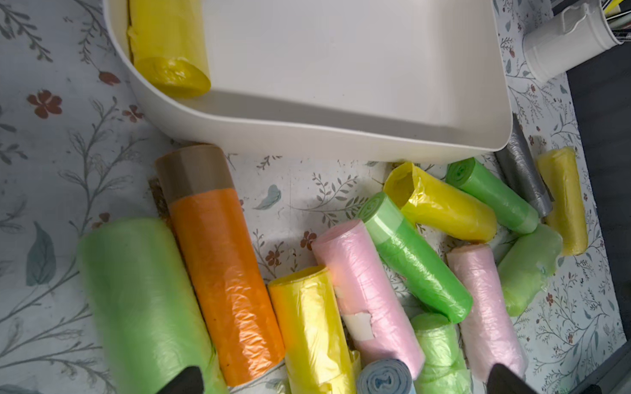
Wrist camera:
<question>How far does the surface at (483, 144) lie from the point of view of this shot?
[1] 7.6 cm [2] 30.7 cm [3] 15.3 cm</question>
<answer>2</answer>
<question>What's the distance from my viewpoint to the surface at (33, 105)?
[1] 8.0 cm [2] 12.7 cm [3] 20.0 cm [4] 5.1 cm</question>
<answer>3</answer>
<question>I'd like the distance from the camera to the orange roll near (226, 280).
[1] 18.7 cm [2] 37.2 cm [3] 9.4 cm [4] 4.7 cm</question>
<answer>1</answer>
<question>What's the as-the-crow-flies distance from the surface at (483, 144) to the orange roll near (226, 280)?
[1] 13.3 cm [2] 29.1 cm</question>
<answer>2</answer>
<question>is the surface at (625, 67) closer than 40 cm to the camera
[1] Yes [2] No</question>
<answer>2</answer>
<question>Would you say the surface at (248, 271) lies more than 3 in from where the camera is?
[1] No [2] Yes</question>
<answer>2</answer>
